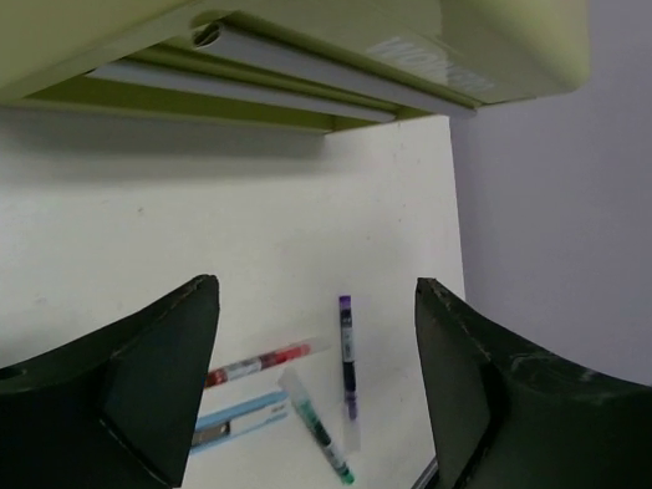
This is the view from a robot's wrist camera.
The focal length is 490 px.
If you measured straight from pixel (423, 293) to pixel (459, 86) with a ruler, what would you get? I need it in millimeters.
173 mm.

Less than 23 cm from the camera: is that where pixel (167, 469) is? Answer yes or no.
Yes.

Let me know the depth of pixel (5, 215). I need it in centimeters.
21.7 cm.

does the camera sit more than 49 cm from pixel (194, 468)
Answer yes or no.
No.

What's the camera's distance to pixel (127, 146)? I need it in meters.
0.268 m.

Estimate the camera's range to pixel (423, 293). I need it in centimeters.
13.2 cm.

